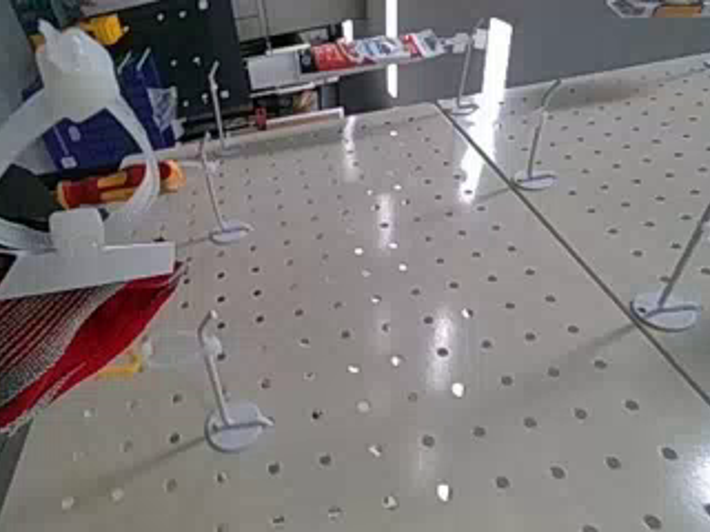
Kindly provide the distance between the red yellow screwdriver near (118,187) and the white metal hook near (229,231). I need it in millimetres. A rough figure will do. 104 millimetres
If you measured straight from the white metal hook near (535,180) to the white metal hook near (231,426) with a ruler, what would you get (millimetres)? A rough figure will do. 350 millimetres
